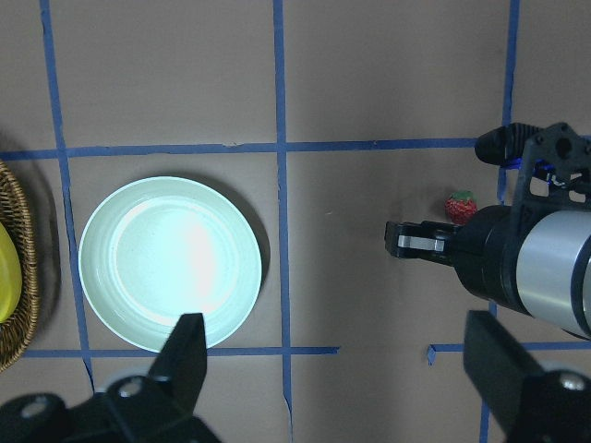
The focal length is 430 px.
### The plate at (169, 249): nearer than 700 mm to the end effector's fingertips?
Yes

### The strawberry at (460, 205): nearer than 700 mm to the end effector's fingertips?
Yes

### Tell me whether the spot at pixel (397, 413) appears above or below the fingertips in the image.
Below

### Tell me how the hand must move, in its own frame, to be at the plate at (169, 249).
Left: 166 mm, down: 60 mm, forward: 310 mm

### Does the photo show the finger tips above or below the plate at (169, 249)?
Below

